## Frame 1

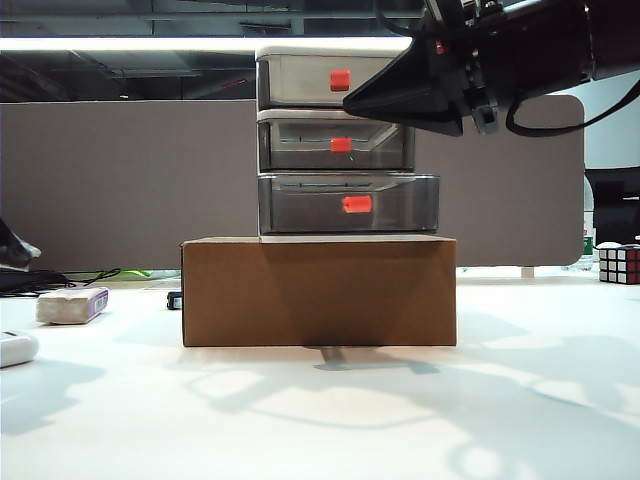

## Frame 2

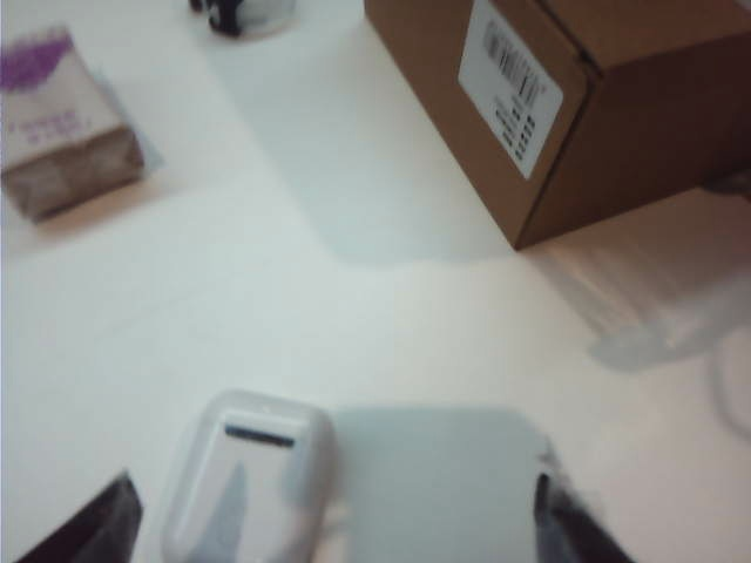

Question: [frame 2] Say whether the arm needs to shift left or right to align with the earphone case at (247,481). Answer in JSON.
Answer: {"result": "left"}

